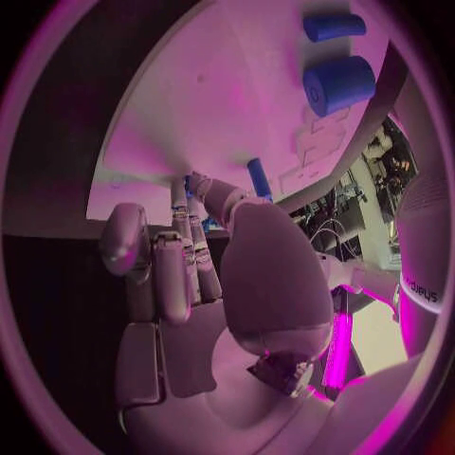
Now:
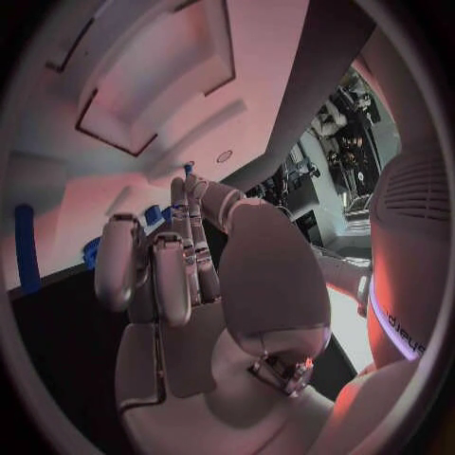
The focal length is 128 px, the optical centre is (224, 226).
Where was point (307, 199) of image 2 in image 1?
[354, 223]
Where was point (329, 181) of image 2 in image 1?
[376, 207]
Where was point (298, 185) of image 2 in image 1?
[346, 208]
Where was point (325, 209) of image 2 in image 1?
[371, 237]
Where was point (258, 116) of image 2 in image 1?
[333, 155]
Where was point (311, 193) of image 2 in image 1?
[358, 218]
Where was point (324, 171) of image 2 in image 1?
[371, 196]
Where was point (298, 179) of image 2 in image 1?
[346, 202]
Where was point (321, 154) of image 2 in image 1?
[369, 178]
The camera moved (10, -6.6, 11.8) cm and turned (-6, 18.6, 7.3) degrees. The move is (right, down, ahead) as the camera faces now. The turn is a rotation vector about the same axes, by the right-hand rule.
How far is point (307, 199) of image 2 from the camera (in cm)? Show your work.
In image 1: (354, 223)
Lens distortion: too large to triangulate
Depth by eye ~ 129.8 cm
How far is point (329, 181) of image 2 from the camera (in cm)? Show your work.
In image 1: (376, 207)
Lens distortion: too large to triangulate
Depth by eye ~ 216.7 cm
